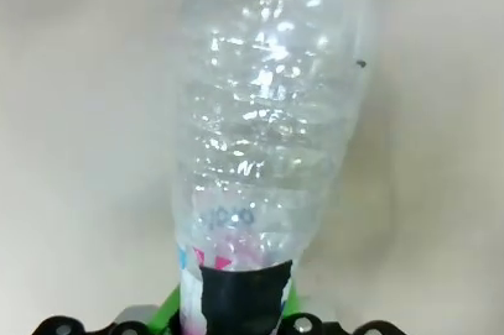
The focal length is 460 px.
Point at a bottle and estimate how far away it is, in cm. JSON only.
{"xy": [271, 55], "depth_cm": 8.5}
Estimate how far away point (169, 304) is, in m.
0.12
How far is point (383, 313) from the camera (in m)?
0.20
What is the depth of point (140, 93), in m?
0.20
